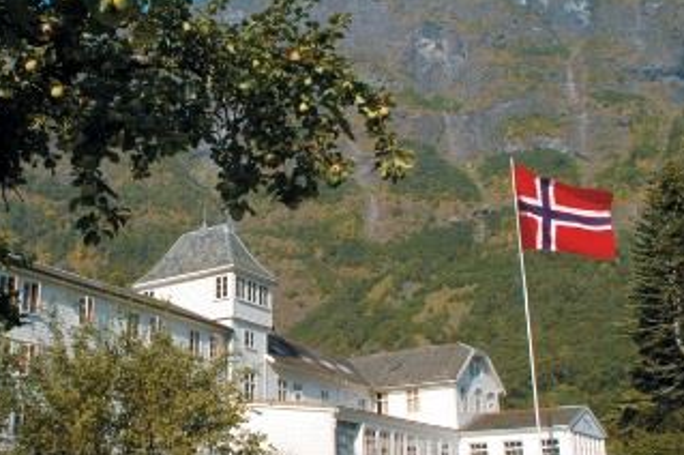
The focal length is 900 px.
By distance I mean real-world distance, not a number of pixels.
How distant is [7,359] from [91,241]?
2376 cm

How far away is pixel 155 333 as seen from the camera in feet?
97.4

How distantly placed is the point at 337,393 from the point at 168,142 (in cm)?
6406

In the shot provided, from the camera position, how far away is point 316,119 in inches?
295

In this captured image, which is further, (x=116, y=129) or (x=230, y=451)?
(x=230, y=451)

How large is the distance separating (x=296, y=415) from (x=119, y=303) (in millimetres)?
12123

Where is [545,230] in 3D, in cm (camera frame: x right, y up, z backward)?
(884, -14, -4096)

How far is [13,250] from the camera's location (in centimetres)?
1048

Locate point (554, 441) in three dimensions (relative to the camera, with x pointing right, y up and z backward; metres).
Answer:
(15.08, -15.34, -67.17)

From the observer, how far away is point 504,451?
69.5m

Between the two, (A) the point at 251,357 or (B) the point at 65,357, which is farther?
(A) the point at 251,357

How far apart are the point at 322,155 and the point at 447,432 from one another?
64.4 m

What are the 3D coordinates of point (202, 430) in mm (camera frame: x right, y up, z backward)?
(-4405, -6379, -28153)

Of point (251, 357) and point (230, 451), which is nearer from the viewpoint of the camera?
point (230, 451)

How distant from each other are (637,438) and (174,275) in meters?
40.8

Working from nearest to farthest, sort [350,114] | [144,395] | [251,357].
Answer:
1. [350,114]
2. [144,395]
3. [251,357]

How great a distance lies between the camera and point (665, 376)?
160 ft

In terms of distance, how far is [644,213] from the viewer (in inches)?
2237

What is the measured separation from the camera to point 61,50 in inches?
260

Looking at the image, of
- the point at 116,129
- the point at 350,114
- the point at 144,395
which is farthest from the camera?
the point at 144,395

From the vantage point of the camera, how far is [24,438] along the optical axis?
2746 cm

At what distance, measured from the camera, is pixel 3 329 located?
342 inches

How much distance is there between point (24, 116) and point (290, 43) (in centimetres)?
242
